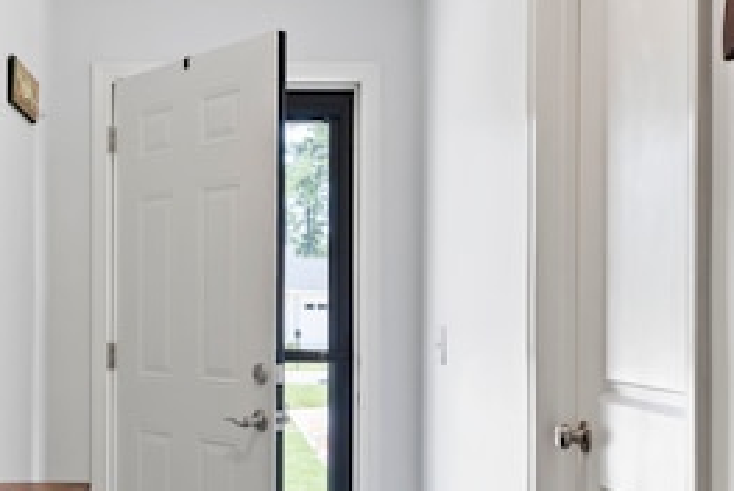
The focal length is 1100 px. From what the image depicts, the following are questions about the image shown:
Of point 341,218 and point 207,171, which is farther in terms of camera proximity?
point 341,218

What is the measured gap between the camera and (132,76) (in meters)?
3.90

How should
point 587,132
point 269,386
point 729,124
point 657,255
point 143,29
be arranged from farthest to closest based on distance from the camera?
point 143,29
point 269,386
point 587,132
point 657,255
point 729,124

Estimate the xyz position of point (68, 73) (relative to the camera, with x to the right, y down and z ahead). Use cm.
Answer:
(-111, -64, 398)

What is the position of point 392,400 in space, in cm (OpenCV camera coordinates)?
(8, 57, 404)

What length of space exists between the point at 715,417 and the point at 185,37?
2858mm

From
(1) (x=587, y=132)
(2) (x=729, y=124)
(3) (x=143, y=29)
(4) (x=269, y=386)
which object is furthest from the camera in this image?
(3) (x=143, y=29)

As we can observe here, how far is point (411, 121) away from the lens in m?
4.11

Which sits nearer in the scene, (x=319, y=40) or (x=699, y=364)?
(x=699, y=364)

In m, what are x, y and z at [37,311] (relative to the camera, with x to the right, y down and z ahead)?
(-1.15, 0.23, 3.73)

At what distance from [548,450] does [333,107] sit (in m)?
2.04

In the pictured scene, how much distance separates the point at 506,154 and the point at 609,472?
2.84ft

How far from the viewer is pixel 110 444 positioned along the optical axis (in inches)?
154

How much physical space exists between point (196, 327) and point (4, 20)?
45.4 inches

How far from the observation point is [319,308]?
13.7ft

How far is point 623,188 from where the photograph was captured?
2.32 m

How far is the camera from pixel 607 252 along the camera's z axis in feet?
7.96

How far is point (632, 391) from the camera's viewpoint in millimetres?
2243

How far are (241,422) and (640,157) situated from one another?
167 centimetres

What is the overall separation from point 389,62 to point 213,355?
4.33ft

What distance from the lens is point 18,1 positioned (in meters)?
3.34

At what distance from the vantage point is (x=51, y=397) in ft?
12.7

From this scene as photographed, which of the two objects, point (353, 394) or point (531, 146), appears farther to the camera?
point (353, 394)
